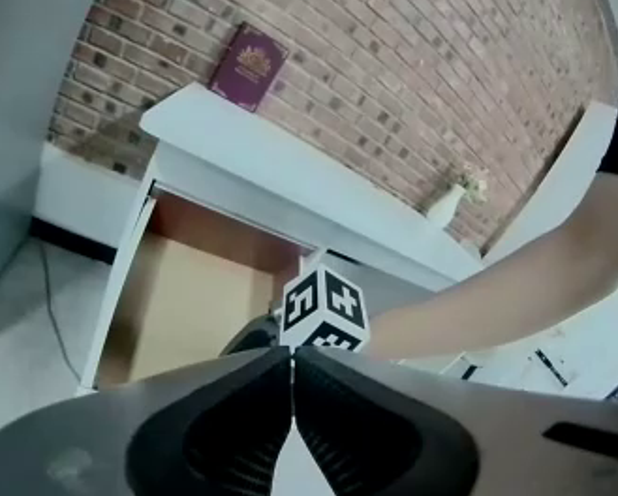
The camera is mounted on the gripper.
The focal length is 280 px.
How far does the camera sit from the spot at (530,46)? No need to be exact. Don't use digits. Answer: thirty-seven inches
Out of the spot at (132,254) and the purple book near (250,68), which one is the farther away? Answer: the purple book near (250,68)
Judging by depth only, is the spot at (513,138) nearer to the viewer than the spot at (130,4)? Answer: no
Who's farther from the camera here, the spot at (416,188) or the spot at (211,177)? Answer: the spot at (416,188)
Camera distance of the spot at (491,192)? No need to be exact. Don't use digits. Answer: fifty-four inches
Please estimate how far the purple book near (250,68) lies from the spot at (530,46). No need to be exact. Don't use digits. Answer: fifty inches
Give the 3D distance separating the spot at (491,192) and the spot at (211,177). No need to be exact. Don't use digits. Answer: sixty inches
